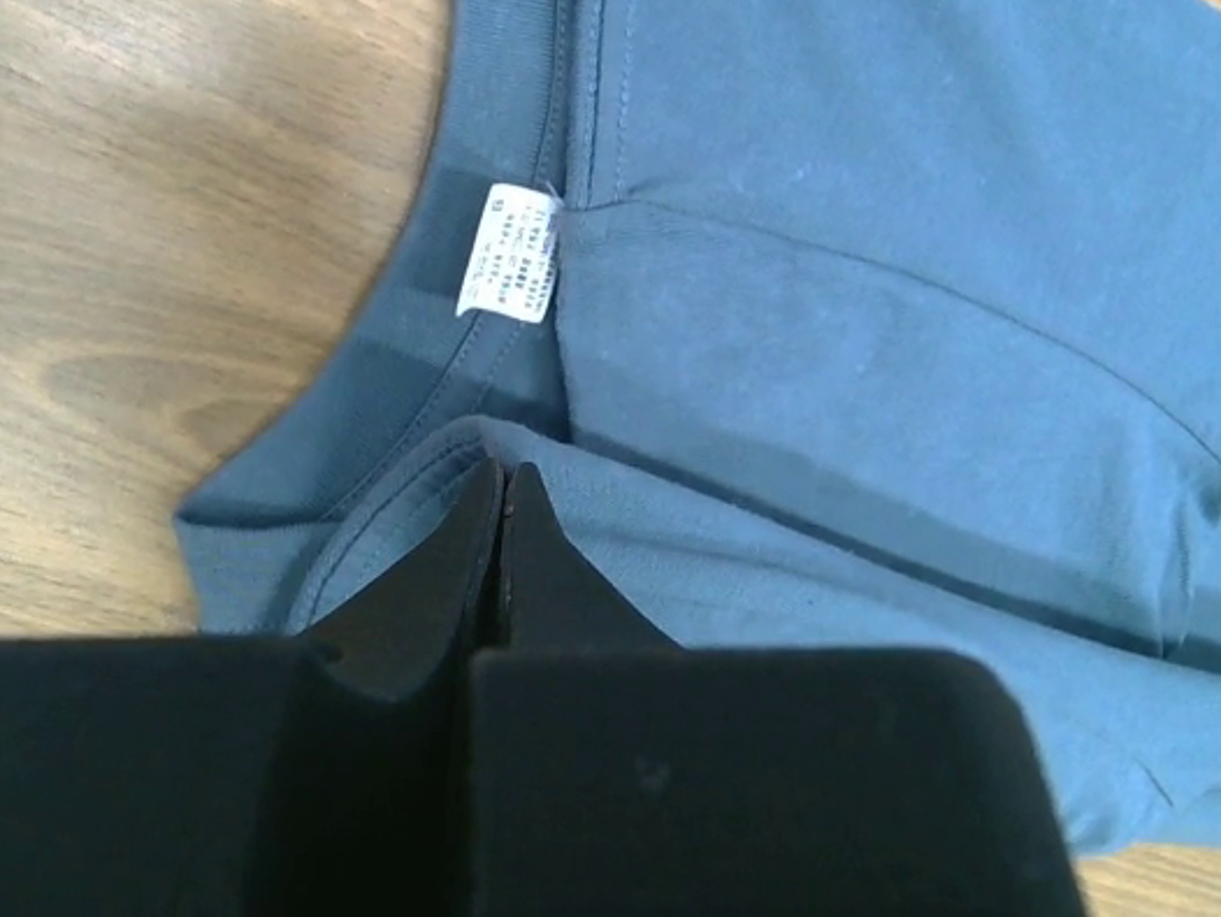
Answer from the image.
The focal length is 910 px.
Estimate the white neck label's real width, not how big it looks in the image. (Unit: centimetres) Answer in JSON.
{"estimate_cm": 1.7}

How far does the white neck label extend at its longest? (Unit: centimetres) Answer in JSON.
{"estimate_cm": 2.5}

